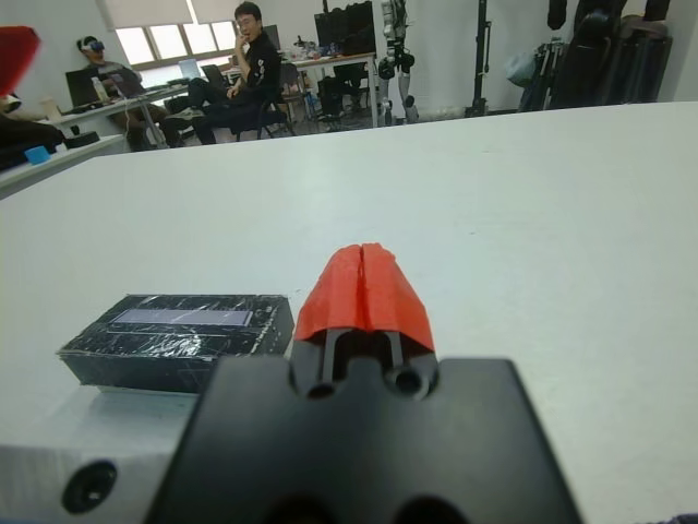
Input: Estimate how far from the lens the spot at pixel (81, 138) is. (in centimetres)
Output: 100
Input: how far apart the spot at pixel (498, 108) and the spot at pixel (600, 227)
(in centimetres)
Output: 325
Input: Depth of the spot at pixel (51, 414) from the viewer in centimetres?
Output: 18
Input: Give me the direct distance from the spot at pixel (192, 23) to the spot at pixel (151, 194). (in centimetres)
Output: 450
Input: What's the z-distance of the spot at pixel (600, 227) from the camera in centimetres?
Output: 25
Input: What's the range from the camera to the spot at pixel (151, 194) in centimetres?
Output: 48
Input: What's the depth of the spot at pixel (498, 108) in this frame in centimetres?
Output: 292
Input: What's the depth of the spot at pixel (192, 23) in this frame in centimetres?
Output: 362
